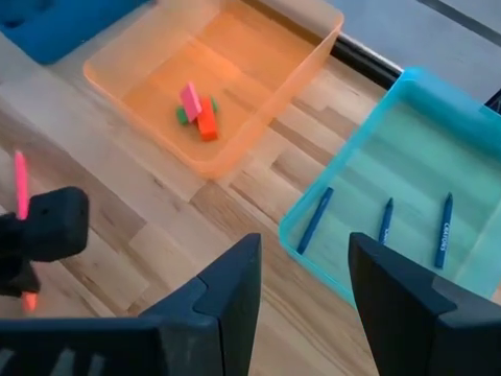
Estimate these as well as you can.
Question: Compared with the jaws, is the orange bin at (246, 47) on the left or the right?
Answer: left

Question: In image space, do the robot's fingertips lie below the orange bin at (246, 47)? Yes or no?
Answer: Yes

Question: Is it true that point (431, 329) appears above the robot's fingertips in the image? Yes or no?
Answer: No

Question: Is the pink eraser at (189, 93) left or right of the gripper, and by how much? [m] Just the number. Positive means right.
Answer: -0.12

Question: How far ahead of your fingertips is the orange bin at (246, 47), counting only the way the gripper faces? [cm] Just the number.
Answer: 40

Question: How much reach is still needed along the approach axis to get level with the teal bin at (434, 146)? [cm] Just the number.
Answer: 31

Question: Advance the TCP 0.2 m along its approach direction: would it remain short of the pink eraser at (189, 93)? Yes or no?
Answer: Yes

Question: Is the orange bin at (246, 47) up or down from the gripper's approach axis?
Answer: up

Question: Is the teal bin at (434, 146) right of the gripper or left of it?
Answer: right

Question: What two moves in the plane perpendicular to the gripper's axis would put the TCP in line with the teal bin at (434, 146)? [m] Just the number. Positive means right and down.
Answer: [0.18, 0.04]

